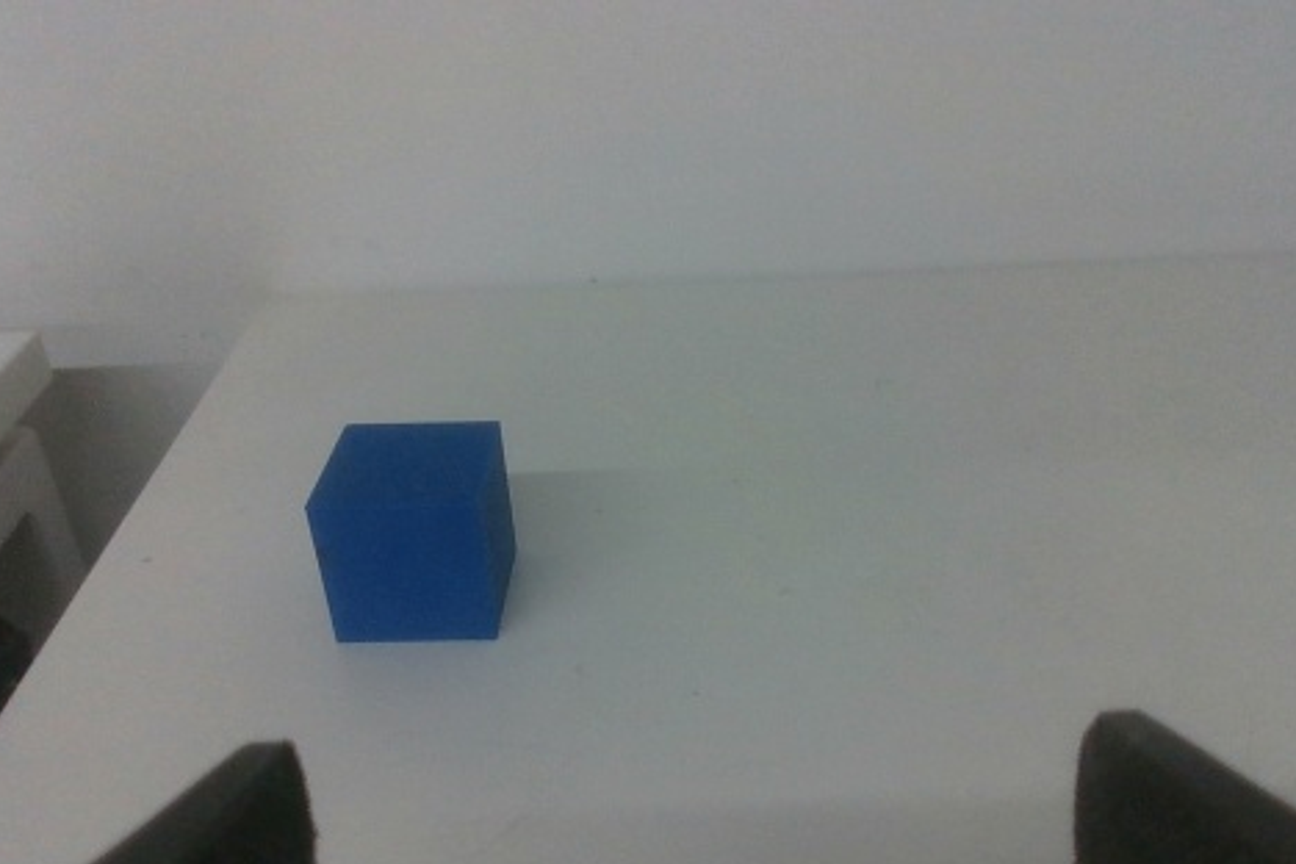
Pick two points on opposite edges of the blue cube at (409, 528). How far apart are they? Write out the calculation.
Physical size ≈ 6.8 cm
Opposite edges: (407, 426), (413, 642)
Apparent size = √((413 - 407)² + (642 - 426)²) = 216 px
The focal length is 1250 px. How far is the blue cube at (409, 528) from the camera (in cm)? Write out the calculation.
Depth = focal length × physical size / apparent size = 1250 × 6.8 / 216 = 39.4 cm
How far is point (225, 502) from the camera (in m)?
0.472
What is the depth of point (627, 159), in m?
0.599
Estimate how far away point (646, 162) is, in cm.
60.0
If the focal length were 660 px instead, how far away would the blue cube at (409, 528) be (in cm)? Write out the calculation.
Depth = focal length × physical size / apparent size = 660 × 6.8 / 216 = 20.8 cm
